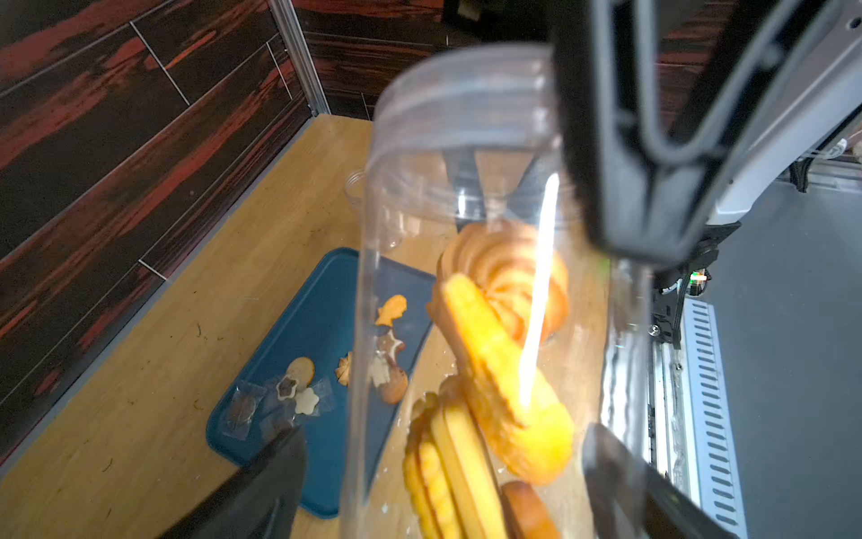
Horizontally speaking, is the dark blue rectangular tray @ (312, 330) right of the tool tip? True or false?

false

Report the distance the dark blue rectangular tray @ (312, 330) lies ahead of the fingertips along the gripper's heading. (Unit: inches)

11.8 in

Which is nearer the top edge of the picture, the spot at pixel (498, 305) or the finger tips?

the spot at pixel (498, 305)

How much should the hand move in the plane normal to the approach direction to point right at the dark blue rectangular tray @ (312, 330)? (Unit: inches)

7.5 in to the left / 7.3 in down

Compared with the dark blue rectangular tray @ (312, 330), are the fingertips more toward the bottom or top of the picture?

bottom

